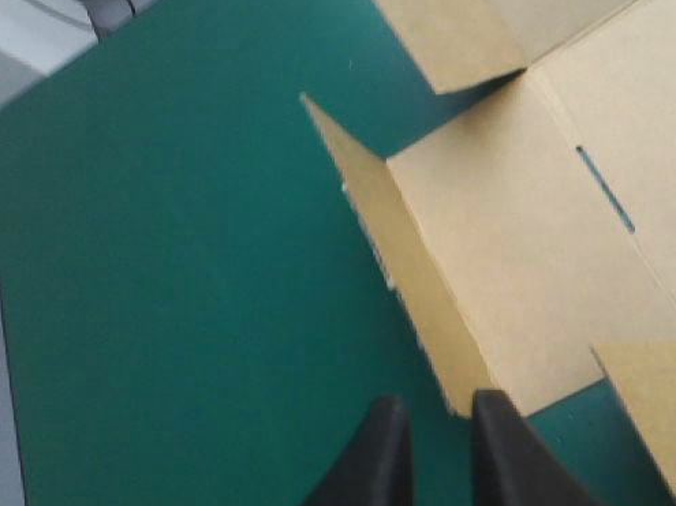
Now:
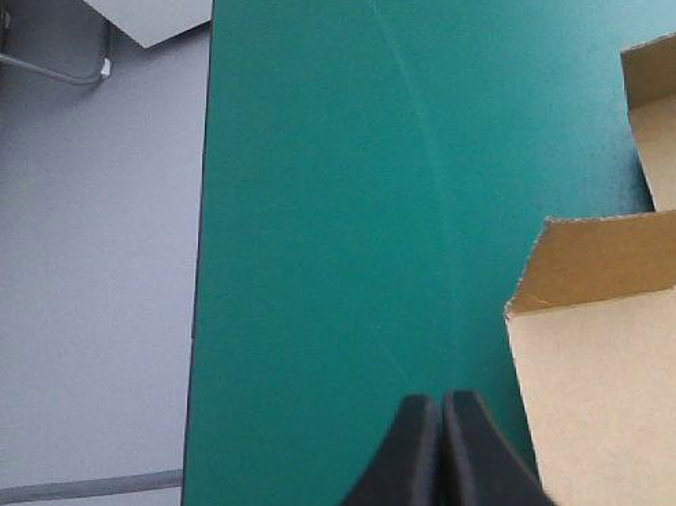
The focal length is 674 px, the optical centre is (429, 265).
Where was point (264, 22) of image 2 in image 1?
[42, 202]
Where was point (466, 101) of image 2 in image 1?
[245, 232]
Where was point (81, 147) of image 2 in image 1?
out of view
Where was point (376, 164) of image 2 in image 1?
[176, 319]
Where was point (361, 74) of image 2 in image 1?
[143, 230]
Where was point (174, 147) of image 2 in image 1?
hidden
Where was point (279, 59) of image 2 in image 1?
[64, 235]
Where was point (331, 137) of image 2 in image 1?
[128, 302]
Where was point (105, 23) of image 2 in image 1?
out of view
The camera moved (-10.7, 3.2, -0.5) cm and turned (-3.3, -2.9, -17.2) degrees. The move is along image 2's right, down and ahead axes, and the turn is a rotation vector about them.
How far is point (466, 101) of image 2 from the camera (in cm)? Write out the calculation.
Same point in image 1: (245, 232)
Lens distortion: small
Corrected for the turn = (245, 232) rotated by (3.3, 2.9, 17.2) degrees = (303, 146)
Parallax in x = 303 - 466 = -163 px
Pixels from centre = 303 - 429 = -126 px
Depth = (focal length × move right - pixels from centre × move ahead) / parallax = (674 × (-10.7) - (-126) × (-0.5)) / (-163) = (-7211.8 - 63) / (-163) = -7274.8 / (-163) = 44.6 cm
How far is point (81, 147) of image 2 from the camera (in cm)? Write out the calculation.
Same point in image 1: out of view, so can't triangulate
Estimated depth ≈ 157.0 cm
